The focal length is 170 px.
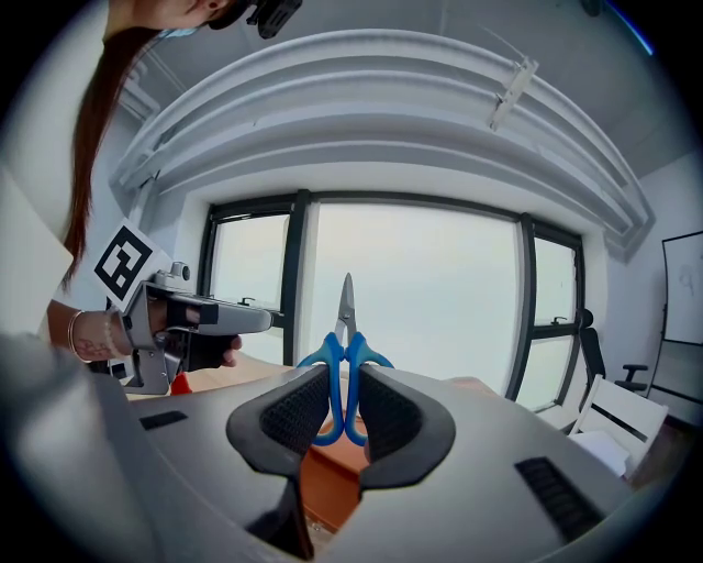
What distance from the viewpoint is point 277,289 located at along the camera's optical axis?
1.07 m

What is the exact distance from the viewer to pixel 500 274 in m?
0.93

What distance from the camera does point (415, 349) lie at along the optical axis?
3.236 feet

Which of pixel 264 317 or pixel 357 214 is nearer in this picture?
pixel 264 317

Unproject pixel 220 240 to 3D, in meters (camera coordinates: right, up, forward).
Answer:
(-1.074, 0.349, 1.147)

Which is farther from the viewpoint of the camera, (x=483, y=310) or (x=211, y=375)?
(x=483, y=310)

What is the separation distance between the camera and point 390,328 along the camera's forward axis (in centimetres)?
100.6

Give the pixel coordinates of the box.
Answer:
(330, 484)

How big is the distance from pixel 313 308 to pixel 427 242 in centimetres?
85.3

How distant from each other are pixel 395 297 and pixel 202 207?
1.63 metres

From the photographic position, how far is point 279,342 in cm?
102.3

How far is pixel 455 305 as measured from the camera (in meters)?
0.96

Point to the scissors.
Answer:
(330, 362)

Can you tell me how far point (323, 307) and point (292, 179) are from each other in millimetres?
812

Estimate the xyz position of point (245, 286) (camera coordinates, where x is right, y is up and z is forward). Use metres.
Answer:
(-0.773, -0.029, 1.108)

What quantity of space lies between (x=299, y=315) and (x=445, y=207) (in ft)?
3.87

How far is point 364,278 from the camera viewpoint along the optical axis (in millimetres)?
1031

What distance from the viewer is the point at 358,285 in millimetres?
1032
